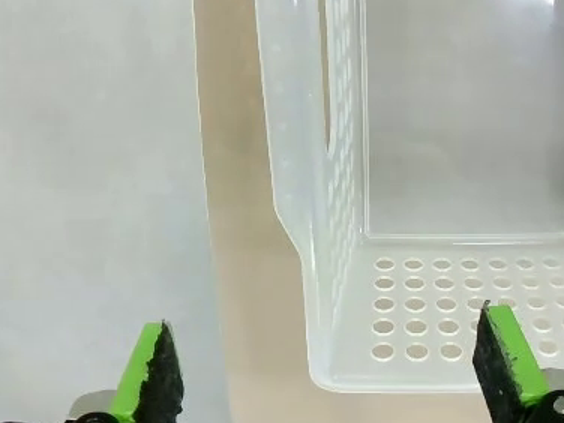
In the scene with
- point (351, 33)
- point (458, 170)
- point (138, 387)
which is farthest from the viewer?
point (458, 170)

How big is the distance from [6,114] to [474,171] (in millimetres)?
1292

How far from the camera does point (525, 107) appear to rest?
0.192 metres

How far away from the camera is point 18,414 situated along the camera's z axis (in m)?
1.938

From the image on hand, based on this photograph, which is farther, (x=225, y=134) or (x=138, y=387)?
(x=225, y=134)

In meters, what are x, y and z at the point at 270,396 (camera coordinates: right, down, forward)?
(-0.007, 0.106, 0.300)

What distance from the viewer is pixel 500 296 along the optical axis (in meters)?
0.201

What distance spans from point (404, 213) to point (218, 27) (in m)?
0.108

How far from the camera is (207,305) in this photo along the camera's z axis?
1.418m

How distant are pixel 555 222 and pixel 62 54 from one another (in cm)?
115.5

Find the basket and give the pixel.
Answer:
[332, 83]

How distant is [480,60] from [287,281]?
0.432ft

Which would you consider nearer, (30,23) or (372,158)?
(372,158)

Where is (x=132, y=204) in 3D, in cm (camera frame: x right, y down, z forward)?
(-36.4, -1.3, 129.4)

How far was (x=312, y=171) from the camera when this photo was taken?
0.154 metres

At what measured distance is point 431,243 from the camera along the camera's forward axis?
22.9 centimetres

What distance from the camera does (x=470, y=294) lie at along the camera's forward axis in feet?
0.667

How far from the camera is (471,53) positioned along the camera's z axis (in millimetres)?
186
